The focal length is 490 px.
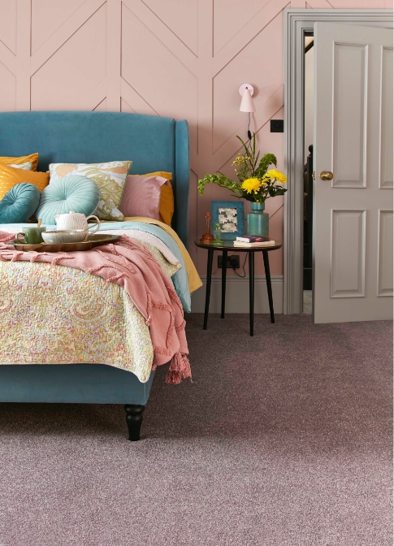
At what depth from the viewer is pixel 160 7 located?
344cm

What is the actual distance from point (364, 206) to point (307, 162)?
7.18 feet

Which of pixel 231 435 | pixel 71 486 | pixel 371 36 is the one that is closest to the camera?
pixel 71 486

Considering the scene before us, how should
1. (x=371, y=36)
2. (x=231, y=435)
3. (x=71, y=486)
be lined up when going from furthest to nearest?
(x=371, y=36), (x=231, y=435), (x=71, y=486)

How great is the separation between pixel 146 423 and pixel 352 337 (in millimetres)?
1639

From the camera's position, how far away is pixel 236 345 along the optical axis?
9.05 feet

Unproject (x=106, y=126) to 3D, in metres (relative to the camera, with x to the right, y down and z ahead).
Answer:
(-0.62, -1.01, 3.38)

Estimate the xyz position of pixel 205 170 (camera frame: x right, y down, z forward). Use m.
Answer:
(0.06, -0.75, 3.57)

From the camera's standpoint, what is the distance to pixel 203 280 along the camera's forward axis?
3.59 m

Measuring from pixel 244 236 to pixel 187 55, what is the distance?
1.40 m

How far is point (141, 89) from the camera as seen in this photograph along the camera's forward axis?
3.49 metres

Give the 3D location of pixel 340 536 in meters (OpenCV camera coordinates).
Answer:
(0.33, 0.61, 1.14)

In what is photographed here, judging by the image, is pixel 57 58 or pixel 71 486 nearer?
pixel 71 486

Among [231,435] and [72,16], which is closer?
[231,435]

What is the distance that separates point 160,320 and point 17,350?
441 mm

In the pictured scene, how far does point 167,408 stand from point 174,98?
2389mm

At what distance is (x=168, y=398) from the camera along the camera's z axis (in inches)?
78.1

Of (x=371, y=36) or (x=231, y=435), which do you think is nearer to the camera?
(x=231, y=435)

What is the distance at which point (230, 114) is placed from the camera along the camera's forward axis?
353 cm

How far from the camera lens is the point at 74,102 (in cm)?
349

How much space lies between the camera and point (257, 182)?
124 inches

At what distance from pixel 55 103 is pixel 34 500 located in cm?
290

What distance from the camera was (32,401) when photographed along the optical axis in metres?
1.58
